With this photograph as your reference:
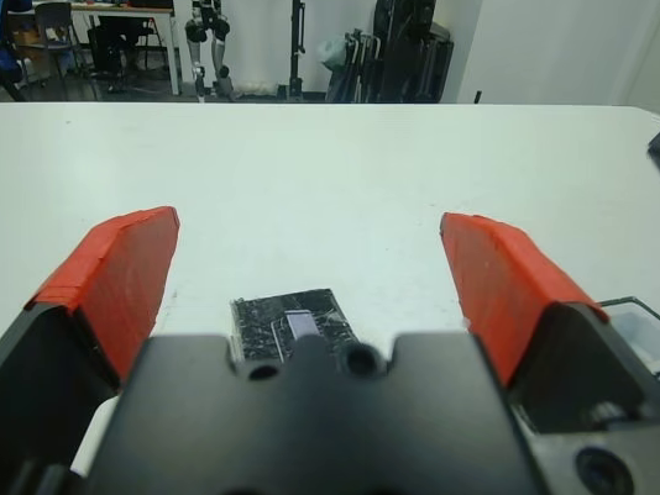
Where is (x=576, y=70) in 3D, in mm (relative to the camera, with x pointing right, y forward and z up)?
(1336, 2083, 959)

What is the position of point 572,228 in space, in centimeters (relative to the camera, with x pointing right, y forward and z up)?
(22.8, 36.1, 1.7)

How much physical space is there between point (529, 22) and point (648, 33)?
659mm

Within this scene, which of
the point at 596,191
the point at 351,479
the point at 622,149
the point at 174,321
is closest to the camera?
the point at 351,479

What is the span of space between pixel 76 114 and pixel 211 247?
0.382 m

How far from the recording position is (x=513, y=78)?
6.862 ft

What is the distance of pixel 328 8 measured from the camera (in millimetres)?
2513

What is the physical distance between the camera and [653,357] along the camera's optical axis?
8.43 inches

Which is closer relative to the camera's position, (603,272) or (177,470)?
(177,470)

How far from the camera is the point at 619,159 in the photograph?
56.9 centimetres

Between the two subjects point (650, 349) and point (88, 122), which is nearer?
point (650, 349)

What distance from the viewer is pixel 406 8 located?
5.600ft

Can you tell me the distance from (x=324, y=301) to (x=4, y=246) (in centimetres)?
23.2

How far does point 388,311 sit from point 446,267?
0.074 m

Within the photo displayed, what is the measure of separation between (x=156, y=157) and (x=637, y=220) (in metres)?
0.510

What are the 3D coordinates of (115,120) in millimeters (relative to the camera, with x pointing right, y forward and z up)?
(-286, 485, 170)

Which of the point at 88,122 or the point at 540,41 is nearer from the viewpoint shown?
the point at 88,122

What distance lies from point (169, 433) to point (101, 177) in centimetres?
37.2

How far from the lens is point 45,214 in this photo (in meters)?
0.286

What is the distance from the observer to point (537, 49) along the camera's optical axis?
6.631ft

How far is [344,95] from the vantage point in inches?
96.04

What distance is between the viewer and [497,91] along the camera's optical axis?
2128mm

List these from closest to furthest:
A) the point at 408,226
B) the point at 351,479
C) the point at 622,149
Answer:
the point at 351,479 → the point at 408,226 → the point at 622,149
